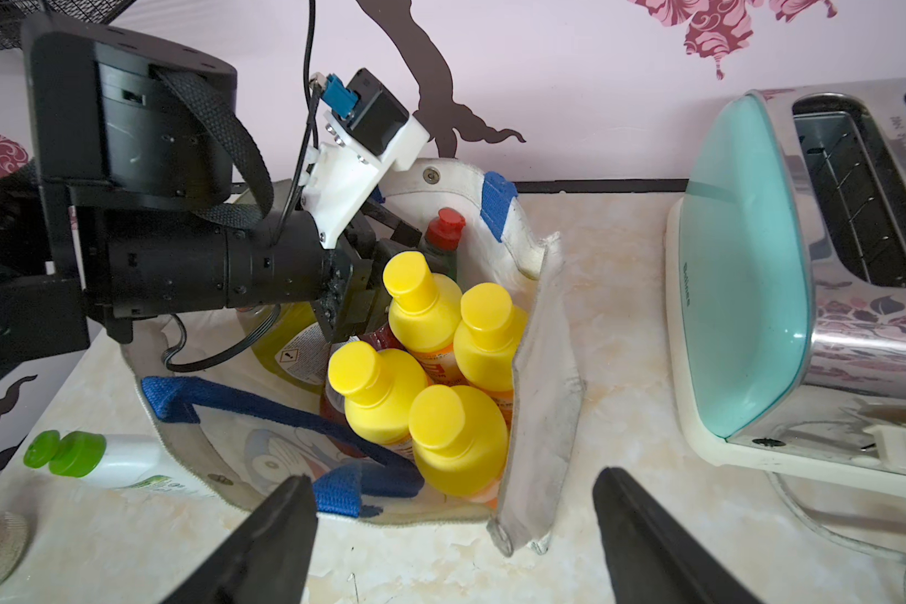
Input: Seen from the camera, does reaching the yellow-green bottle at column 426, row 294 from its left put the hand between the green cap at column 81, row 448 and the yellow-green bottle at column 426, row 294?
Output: Yes
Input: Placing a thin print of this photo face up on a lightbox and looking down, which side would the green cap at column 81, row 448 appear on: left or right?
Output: Left
